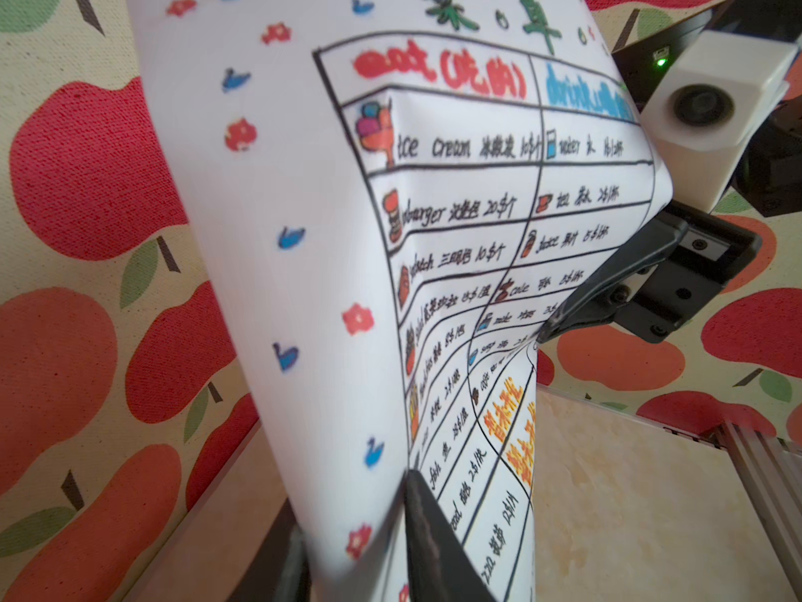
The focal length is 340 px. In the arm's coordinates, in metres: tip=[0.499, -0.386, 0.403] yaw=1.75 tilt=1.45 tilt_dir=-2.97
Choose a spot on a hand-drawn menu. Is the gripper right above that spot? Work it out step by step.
Hand-drawn menu: pixel (408, 260)
Where the gripper would land: (361, 485)
Offset right in the image ≈ 0.010 m
Offset up in the image ≈ 0.018 m
Image right, in the arm's axes = (cos(yaw), sin(yaw)) = (cos(1.75), sin(1.75)) = (-0.178, 0.984)
Image up, in the arm's axes = (-sin(yaw), cos(yaw)) = (-0.984, -0.178)
Move = offset right * image right + offset up * image up = 0.010 * (-0.178, 0.984) + 0.018 * (-0.984, -0.178) = (-0.019, 0.007) m
Target = tip + move = (0.499, -0.386) + (-0.019, 0.007) = (0.480, -0.379) m
Distance to move = sqrt((-0.019)^2 + 0.007^2) = 0.02025 m
Lined up (within 0.02 m)? 0.02025 >= 0.02, so no
